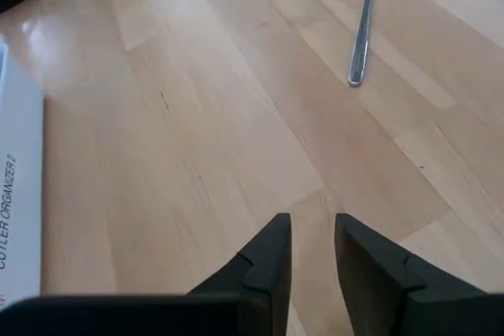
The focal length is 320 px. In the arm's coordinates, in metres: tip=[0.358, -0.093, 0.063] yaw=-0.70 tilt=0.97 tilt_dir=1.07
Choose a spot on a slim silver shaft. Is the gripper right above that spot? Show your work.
Slim silver shaft: pixel (360, 45)
Spot straight below the gripper: (338, 282)
Offset right in the picture ≈ 0.034 m
Offset up in the picture ≈ 0.166 m
Picture right, in the arm's axes = (cos(yaw), sin(yaw)) = (cos(-0.70), sin(-0.70)) = (0.765, -0.644)
Picture up, in the arm's axes = (-sin(yaw), cos(yaw)) = (0.644, 0.765)
Move = offset right × picture right + offset up × picture up = 0.034 × (0.765, -0.644) + 0.166 × (0.644, 0.765) = (0.133, 0.105) m
Target = tip + move = (0.358, -0.093) + (0.133, 0.105) = (0.491, 0.012) m
Distance to move = √(0.133² + 0.105²) = 0.169 m
Lined up (within 0.02 m)? 0.169 ≥ 0.02, so no
